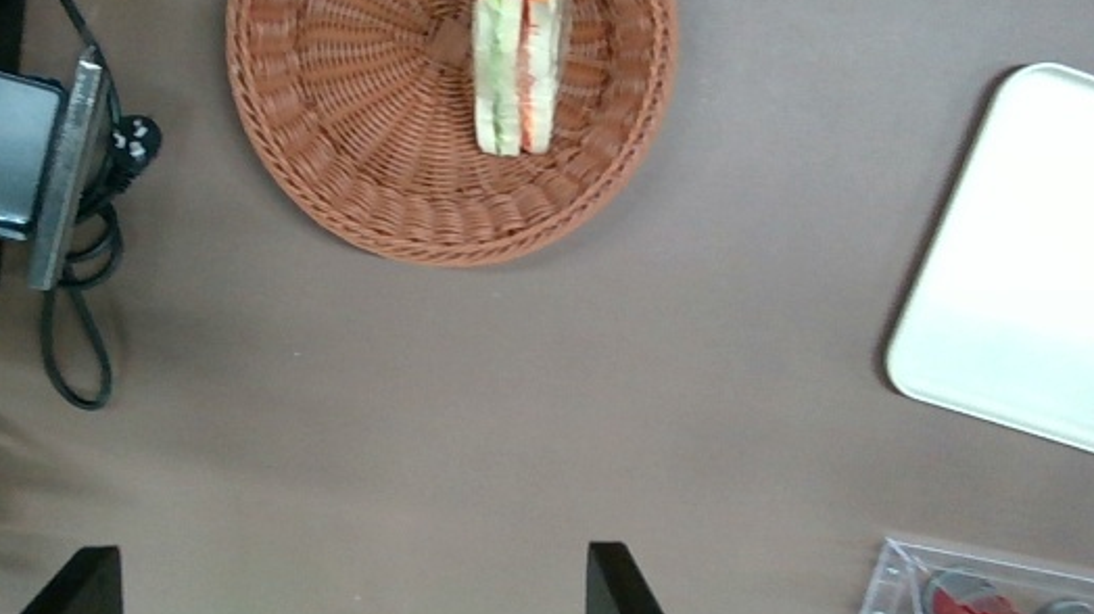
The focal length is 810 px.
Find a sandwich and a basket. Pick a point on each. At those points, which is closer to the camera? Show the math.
Sandwich: pixel (522, 36), depth ~ 46.6 cm
Basket: pixel (339, 32), depth ~ 56.3 cm
Depths: 46.6 < 56.3
Closer to the camera: sandwich
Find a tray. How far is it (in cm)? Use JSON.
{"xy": [1026, 285], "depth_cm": 61.1}
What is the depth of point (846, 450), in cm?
63.3
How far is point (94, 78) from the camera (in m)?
0.498
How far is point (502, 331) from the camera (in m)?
0.613
